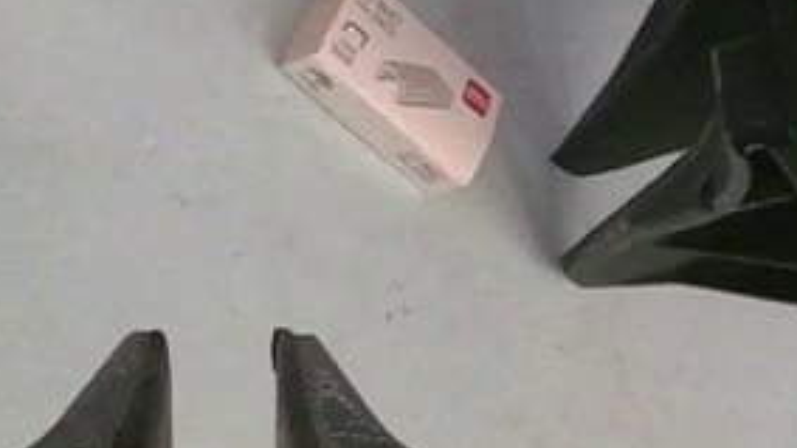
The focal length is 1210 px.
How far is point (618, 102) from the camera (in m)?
0.314
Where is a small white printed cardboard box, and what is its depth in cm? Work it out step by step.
Position in the image: (370, 63)
Opposite edges: (312, 9), (481, 159)
Size in pixels = sqrt((481 - 312)^2 + (159 - 9)^2) = 226 px
True size: about 5.8 cm
Distance from the camera = focal length * true size / size in pixels = 1210 * 5.8 / 226 = 31.1 cm
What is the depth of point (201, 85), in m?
0.291
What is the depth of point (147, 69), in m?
0.284
